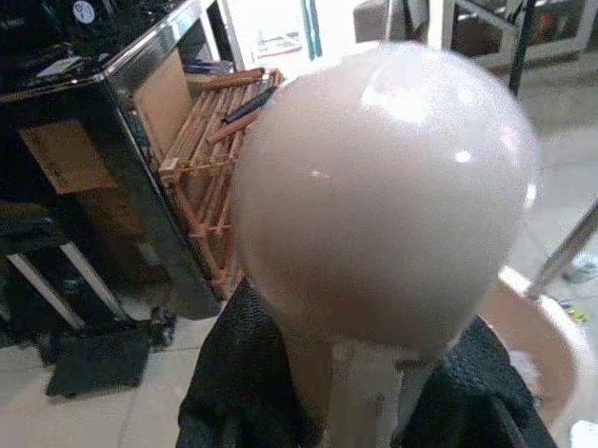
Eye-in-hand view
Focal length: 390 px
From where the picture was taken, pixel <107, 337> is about 99.1 centimetres away.
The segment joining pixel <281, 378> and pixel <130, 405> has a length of 100.9 centimetres.
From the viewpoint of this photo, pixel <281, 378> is 6.1 centimetres away.
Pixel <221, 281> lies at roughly 102.3 centimetres from the camera.
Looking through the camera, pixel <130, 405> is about 90.5 centimetres away.
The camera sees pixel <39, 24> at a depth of 94.0 centimetres.
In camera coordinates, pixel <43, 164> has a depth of 86.1 centimetres.
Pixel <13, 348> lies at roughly 110.4 centimetres from the camera.
